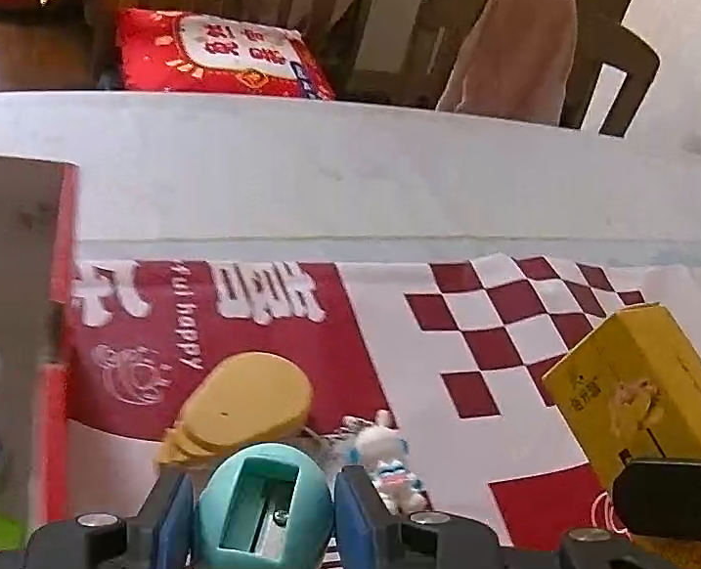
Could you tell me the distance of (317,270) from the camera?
45.7cm

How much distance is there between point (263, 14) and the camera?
1793mm

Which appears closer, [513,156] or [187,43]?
[513,156]

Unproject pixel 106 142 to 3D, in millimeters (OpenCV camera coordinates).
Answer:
(-174, -104, 502)

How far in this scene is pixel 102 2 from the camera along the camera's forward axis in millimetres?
1186

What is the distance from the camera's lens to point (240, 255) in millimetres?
450

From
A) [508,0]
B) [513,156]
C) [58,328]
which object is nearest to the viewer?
[58,328]

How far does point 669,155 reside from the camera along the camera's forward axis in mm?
786

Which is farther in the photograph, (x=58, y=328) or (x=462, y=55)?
(x=462, y=55)

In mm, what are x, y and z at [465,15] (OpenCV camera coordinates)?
(178, -398, 1032)

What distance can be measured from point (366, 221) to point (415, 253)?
0.04 m

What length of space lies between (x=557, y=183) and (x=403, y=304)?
263 millimetres

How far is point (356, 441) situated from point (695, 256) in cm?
43.3

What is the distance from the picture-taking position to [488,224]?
55.6cm

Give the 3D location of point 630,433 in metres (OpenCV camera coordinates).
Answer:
(0.067, 0.035, 0.164)

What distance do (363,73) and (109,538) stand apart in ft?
7.35

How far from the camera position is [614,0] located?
2494 millimetres

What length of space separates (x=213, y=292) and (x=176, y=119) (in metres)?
0.20

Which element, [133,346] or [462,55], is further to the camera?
[462,55]

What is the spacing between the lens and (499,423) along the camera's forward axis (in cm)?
40.3

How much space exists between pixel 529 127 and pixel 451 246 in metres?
0.26

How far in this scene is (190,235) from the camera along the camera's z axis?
45.2 centimetres

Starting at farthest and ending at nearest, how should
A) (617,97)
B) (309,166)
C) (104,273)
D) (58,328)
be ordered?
(617,97) > (309,166) > (104,273) > (58,328)
